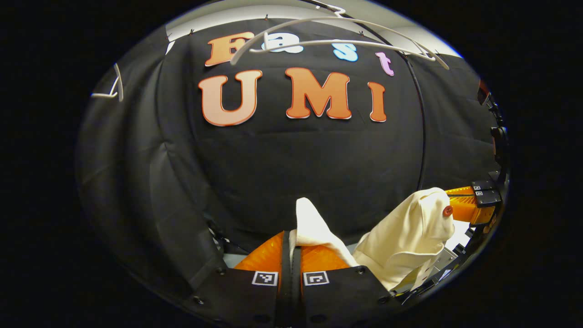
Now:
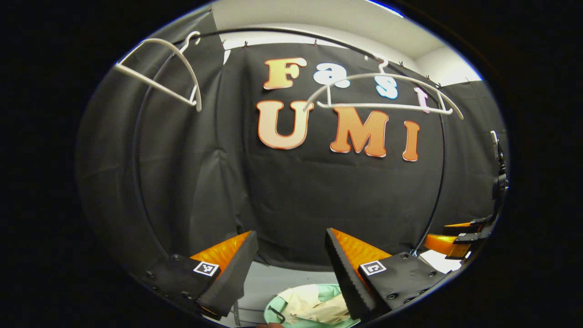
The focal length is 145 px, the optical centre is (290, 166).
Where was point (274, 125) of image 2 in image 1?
[219, 101]
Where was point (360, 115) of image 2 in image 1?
[317, 77]
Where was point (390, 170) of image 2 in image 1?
[358, 132]
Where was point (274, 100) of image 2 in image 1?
[217, 75]
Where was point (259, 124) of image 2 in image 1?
[203, 103]
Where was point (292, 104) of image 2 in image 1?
[237, 75]
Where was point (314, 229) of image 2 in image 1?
[289, 209]
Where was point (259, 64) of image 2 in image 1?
[202, 45]
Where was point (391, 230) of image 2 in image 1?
[372, 197]
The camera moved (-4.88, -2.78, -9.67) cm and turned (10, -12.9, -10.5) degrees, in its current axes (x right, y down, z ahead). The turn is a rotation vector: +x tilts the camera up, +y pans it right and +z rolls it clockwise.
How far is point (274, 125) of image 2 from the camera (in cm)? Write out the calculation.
In image 1: (219, 101)
Lens distortion: too large to triangulate
Estimated depth ≈ 78.1 cm
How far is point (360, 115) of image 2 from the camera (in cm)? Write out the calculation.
In image 1: (317, 77)
Lens distortion: too large to triangulate
Estimated depth ≈ 74.0 cm
